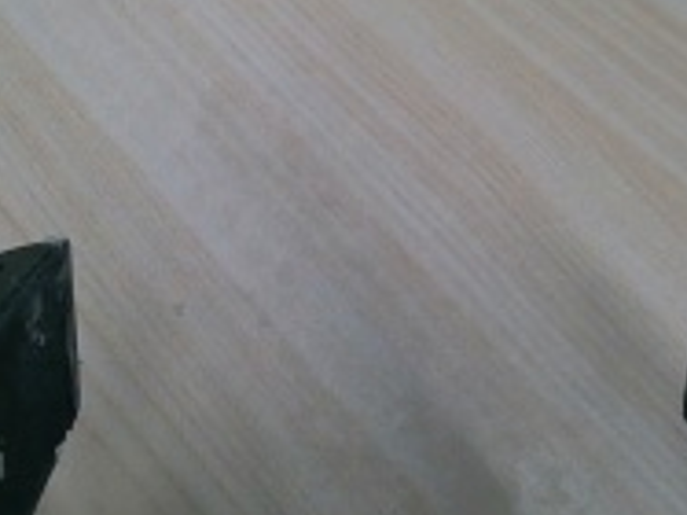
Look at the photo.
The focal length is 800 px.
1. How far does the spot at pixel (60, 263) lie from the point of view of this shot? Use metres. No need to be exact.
0.09
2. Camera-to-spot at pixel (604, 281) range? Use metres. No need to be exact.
0.15
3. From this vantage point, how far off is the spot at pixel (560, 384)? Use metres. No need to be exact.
0.14
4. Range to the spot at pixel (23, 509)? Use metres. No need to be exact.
0.08
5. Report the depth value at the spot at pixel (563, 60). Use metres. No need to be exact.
0.17
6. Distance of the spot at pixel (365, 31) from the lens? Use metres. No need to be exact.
0.16
